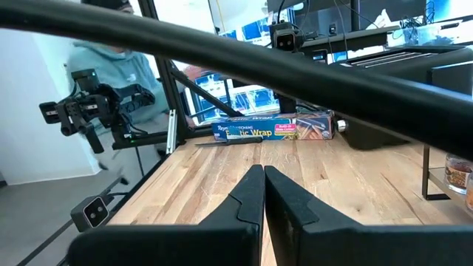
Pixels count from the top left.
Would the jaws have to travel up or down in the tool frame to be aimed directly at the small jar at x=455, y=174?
down
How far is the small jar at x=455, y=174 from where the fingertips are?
29.5 cm
